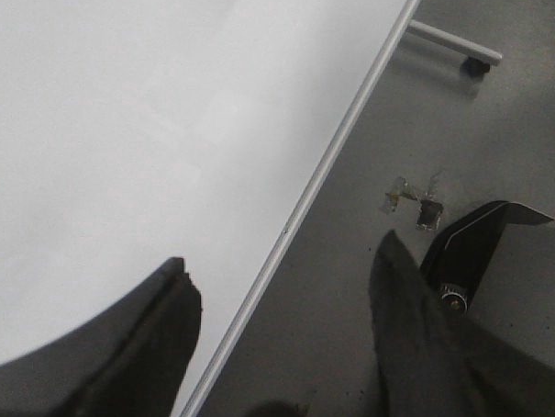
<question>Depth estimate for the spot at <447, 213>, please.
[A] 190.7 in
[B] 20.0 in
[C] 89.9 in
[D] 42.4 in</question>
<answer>D</answer>
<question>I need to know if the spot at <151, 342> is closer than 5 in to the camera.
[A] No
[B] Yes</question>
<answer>B</answer>
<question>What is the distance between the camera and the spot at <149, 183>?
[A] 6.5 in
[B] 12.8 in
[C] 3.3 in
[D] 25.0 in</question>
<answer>B</answer>
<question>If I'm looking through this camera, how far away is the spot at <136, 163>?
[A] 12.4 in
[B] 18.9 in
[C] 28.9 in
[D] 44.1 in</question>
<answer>A</answer>
